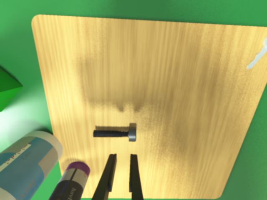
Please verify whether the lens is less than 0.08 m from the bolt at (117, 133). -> No.
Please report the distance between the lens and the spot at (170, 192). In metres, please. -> Approximately 0.252 m.
